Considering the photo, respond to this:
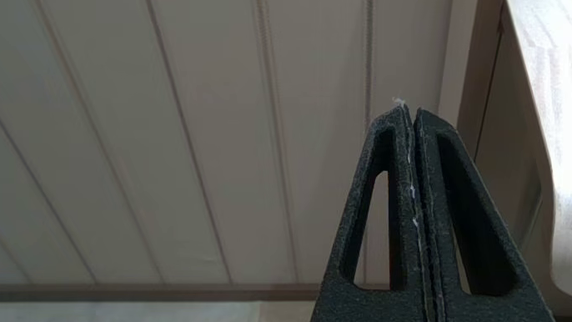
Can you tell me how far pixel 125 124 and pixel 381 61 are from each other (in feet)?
0.828

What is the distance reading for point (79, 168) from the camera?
59.7cm

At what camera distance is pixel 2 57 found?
491mm

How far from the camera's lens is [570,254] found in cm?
25.6

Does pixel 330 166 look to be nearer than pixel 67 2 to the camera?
No

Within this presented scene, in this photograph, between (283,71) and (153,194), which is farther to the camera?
(153,194)

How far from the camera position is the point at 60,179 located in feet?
2.007

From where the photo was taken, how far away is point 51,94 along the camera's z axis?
1.702 feet

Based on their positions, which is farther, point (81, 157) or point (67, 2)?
point (81, 157)

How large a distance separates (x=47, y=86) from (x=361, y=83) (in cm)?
27.8

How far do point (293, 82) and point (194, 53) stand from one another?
8.6 centimetres

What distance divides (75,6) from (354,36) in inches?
8.68

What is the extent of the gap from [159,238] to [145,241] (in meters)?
0.019

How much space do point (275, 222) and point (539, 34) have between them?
1.295ft

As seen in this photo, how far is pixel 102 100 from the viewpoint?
519 millimetres

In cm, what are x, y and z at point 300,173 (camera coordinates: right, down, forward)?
(1.7, 1.4, 57.4)

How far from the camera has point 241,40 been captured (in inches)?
17.90

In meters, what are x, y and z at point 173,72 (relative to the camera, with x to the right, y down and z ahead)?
(-0.095, -0.077, 0.488)

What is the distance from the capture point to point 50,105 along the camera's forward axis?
20.78 inches

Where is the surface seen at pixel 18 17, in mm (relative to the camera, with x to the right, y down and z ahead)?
(-209, -115, 459)

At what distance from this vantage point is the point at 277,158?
1.836ft
